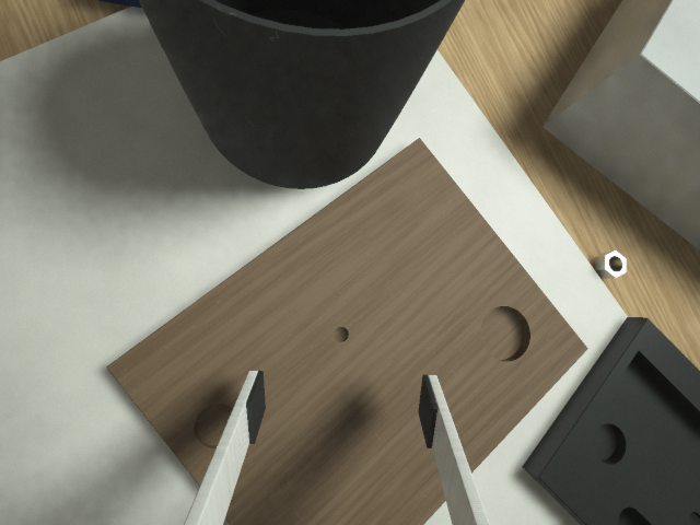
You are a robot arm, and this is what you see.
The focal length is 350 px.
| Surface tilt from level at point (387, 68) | 90 degrees |
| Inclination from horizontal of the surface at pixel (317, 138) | 89 degrees |
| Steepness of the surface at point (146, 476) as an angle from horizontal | 0 degrees |
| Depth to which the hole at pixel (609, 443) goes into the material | 0.006 meters |
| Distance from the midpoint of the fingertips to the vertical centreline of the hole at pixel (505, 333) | 0.104 meters |
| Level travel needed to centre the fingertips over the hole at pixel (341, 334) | 0.025 meters |
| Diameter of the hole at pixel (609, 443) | 0.022 meters |
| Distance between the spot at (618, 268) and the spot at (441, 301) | 0.132 meters |
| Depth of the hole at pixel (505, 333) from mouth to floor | 0.007 meters |
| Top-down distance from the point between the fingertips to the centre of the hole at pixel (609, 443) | 0.166 meters |
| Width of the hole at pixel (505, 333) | 0.032 meters |
